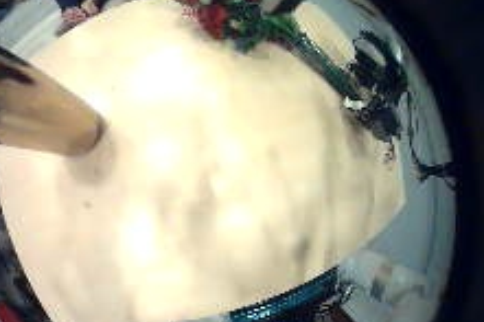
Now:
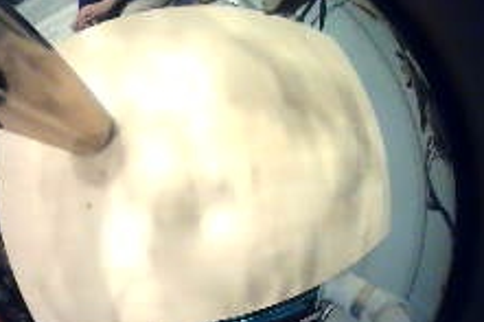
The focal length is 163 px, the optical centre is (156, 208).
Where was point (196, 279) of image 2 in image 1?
[206, 269]
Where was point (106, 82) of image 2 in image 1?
[90, 79]
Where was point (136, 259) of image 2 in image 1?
[143, 254]
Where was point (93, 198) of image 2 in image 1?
[91, 197]
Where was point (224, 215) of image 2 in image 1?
[229, 199]
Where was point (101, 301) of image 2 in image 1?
[114, 299]
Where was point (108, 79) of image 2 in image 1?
[92, 76]
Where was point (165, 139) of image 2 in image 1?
[156, 126]
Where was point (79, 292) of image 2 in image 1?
[92, 292]
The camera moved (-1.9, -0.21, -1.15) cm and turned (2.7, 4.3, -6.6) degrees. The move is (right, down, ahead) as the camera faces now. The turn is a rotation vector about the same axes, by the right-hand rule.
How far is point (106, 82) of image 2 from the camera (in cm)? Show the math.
In image 1: (90, 79)
Lens distortion: too large to triangulate
Estimated depth ≈ 27.1 cm
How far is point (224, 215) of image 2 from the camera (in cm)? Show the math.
In image 1: (229, 199)
Lens distortion: small
With the camera's turn undone = (229, 199) rotated by (-2.7, -4.3, 6.6) degrees = (215, 214)
Disparity in x = 215 - 224 = -9 px, too small to triangulate
Estimated depth ≈ 27.3 cm
